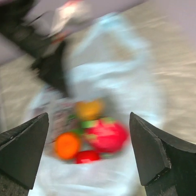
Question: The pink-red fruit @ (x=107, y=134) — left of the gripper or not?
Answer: No

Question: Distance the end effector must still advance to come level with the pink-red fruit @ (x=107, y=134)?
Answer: 4.0in

